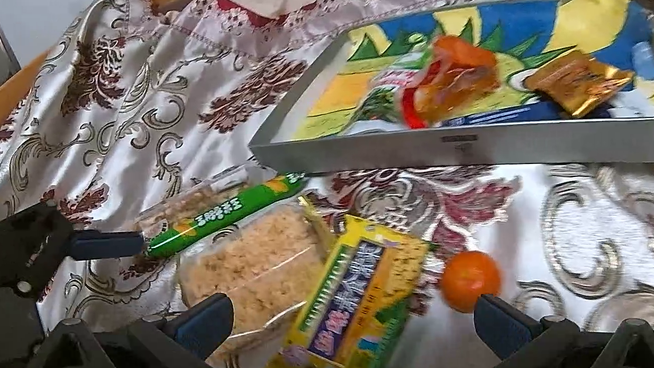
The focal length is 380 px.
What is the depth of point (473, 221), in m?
0.219
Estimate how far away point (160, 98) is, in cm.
45.0
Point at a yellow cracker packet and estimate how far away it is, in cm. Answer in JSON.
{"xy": [339, 343], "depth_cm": 18.5}
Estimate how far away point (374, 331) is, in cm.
18.7
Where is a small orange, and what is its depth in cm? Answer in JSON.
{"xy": [469, 276], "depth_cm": 19.1}
